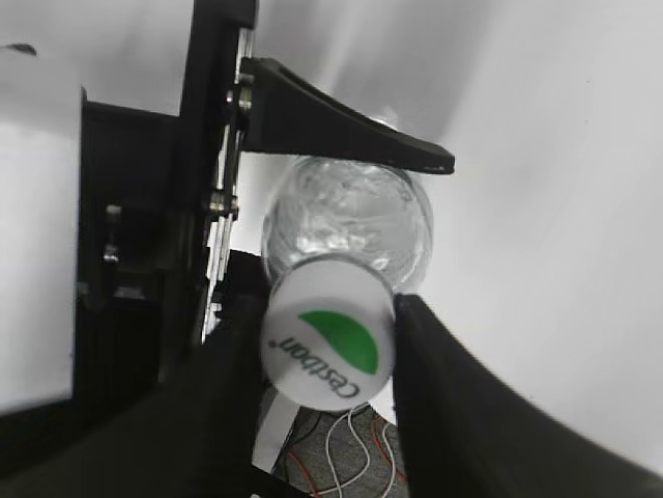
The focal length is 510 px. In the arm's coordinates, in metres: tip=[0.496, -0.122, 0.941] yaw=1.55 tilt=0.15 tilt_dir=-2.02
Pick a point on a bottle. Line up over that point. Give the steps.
Bottle: at (348, 233)
Where the gripper would land: (328, 336)
Gap right in the image ≈ 0.001 m
Gap up in the image ≈ 0.009 m
Image right, in the arm's axes = (cos(yaw), sin(yaw)) = (cos(1.55), sin(1.55)) = (0.021, 1.000)
Image up, in the arm's axes = (-sin(yaw), cos(yaw)) = (-1.000, 0.021)
Move = gap right × image right + gap up × image up = 0.001 × (0.021, 1.000) + 0.009 × (-1.000, 0.021) = (-0.009, 0.001) m
New position = tip + move = (0.496, -0.122) + (-0.009, 0.001) = (0.487, -0.121) m
Length of the move = √((-0.009)² + 0.001²) = 0.009 m
Lined up before the move (within 0.02 m)? 0.009 < 0.02, so yes
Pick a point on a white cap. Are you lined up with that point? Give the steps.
White cap: at (327, 327)
Where the gripper would land: (328, 336)
Gap right in the image ≈ 0.001 m
Gap up in the image ≈ 0.010 m
Image right, in the arm's axes = (cos(yaw), sin(yaw)) = (cos(1.55), sin(1.55)) = (0.021, 1.000)
Image up, in the arm's axes = (-sin(yaw), cos(yaw)) = (-1.000, 0.021)
Move = gap right × image right + gap up × image up = 0.001 × (0.021, 1.000) + 0.010 × (-1.000, 0.021) = (-0.010, 0.001) m
New position = tip + move = (0.496, -0.122) + (-0.010, 0.001) = (0.486, -0.121) m
Length of the move = √((-0.010)² + 0.001²) = 0.010 m
Lined up (within 0.02 m)? 0.010 < 0.02, so yes
